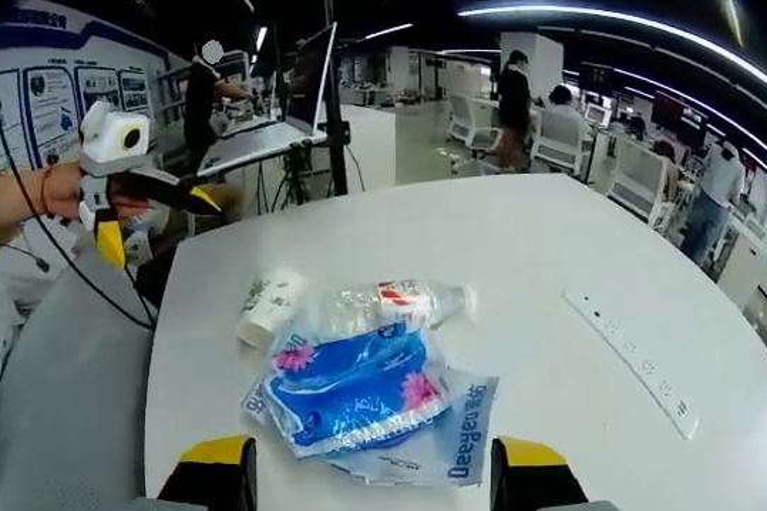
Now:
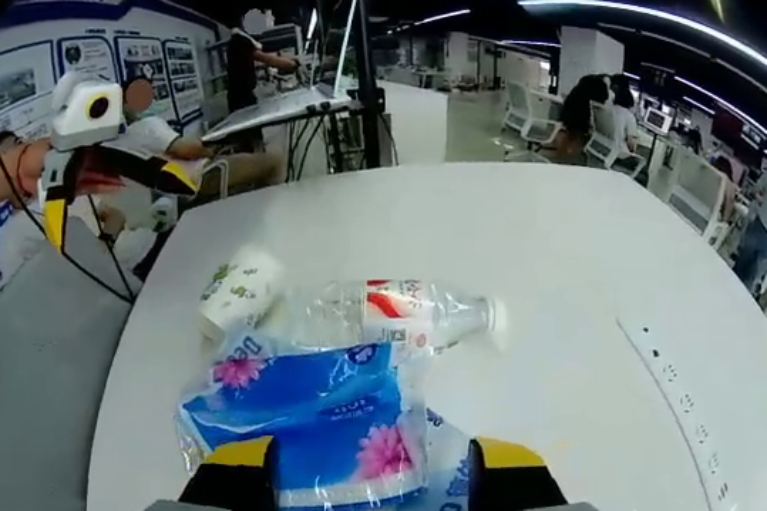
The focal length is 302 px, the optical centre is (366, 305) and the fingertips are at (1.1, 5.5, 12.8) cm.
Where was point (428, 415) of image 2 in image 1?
[444, 362]
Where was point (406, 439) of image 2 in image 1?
[430, 380]
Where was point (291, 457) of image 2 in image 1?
[356, 405]
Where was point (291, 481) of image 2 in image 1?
[358, 422]
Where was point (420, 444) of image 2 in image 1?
[441, 382]
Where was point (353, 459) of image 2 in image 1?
[400, 396]
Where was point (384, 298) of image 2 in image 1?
[394, 293]
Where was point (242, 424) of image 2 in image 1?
[321, 387]
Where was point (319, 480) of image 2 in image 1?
[379, 416]
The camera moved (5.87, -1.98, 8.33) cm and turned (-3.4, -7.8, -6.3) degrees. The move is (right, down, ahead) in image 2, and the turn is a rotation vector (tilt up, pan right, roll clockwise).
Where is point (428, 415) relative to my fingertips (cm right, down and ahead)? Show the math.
Match in image 1: (444, 362)
Lens distortion: small
Without the rotation = (444, 362) rotated by (3.4, 7.8, 6.3) degrees = (482, 357)
Shift in y = 357 − 415 = -58 px
Pixels from centre = 357 − 305 = 52 px
Depth = (focal length × move down − pixels from centre × move ahead) ÷ shift = (302 × (-1.98) − 52 × 8.33) ÷ (-58) = (-597.96 − 433.16) ÷ (-58) = -1031.12 ÷ (-58) = 17.8 cm
Right of the camera ≈ 3.9 cm
Down from the camera ≈ 7.0 cm
From the fingertips = (right, down, depth) − fingertips = (3.9, 7.0, 17.8) − (1.1, 5.5, 12.8) = (2.8, 1.5, 5.0) cm
Between the fingers? no
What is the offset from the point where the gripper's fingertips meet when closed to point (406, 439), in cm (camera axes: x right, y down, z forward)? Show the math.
Match in image 1: (430, 380)
Lens distortion: too large to triangulate
Estimated depth ≈ 15.3 cm
Right of the camera ≈ 2.2 cm
Down from the camera ≈ 7.3 cm
From the fingertips = (right, down, depth) − fingertips = (2.2, 7.3, 15.3) − (1.1, 5.5, 12.8) = (1.1, 1.8, 2.5) cm
Between the fingers? no
